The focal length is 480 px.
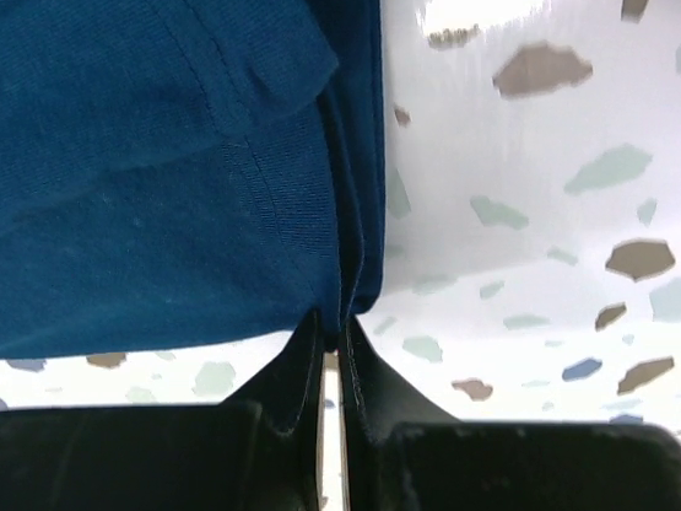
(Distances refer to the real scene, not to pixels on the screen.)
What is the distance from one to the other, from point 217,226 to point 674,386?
7.38 inches

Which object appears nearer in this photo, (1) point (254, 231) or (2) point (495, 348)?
(1) point (254, 231)

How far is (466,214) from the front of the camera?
0.13 m

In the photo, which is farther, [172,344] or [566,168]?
[172,344]

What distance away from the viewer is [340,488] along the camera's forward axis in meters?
0.26

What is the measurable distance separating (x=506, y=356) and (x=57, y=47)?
0.17 meters

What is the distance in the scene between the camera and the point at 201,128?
113mm

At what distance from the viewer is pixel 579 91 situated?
0.11m

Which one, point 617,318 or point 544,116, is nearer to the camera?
point 544,116

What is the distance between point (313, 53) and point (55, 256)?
0.313 ft

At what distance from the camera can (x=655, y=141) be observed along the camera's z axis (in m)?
0.12

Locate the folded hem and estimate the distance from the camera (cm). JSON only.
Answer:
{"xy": [351, 268], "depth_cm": 13.5}

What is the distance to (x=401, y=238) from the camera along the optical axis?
140 millimetres

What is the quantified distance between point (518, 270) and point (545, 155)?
0.04 m

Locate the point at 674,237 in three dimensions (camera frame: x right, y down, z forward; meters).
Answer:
(0.097, -0.005, 0.139)

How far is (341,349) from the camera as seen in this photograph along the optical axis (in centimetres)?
10.8

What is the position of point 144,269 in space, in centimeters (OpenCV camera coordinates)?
(-5.7, 0.4, 14.0)

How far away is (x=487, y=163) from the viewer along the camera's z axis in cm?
12.3
